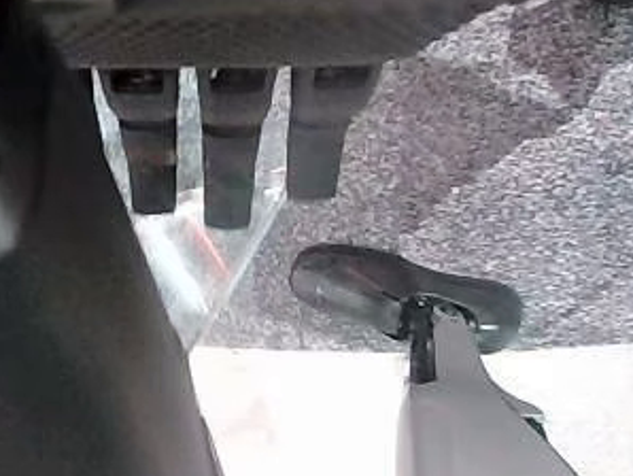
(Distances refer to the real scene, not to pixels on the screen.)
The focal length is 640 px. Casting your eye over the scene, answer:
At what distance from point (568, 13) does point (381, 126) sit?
0.527ft

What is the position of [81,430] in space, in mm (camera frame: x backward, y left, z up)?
(-76, 30, -24)

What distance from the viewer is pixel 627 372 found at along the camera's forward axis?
67.5cm

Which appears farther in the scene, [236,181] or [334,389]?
[334,389]

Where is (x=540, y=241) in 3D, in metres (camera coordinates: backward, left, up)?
(-0.627, -0.192, -0.003)

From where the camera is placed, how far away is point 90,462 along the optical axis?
79mm

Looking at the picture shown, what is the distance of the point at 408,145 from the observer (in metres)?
0.606

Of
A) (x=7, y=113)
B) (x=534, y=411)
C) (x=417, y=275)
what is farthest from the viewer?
(x=417, y=275)

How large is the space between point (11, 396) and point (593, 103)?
22.77 inches

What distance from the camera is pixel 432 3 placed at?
0.067 m

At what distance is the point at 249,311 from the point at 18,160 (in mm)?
651

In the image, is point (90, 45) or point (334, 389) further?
point (334, 389)

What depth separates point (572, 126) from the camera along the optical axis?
0.583 m

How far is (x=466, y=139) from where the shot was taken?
59.7 centimetres

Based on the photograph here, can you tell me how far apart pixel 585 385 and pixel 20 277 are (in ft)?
2.285

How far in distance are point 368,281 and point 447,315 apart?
7.3 centimetres

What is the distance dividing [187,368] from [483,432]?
1.135ft

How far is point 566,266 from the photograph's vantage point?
25.05 inches

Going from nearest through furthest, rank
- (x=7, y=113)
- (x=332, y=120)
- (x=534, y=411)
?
(x=7, y=113) < (x=332, y=120) < (x=534, y=411)

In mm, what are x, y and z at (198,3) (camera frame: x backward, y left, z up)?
(-64, 12, 24)

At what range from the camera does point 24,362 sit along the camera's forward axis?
68 mm

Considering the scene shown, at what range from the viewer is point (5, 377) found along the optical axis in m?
0.067

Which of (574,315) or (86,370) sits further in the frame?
(574,315)
